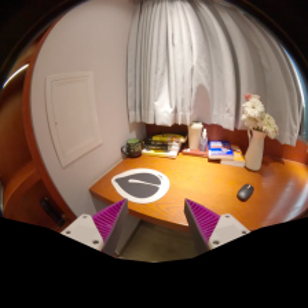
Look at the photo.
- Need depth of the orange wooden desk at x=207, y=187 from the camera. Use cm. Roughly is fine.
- 45 cm
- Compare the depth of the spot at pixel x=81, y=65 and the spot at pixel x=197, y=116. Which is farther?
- the spot at pixel x=197, y=116
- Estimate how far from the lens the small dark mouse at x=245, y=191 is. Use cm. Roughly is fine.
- 35 cm
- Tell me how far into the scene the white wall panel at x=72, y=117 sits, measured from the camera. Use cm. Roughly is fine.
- 36 cm
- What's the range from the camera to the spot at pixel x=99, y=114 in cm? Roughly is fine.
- 50 cm
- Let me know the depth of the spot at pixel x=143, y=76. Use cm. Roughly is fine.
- 59 cm
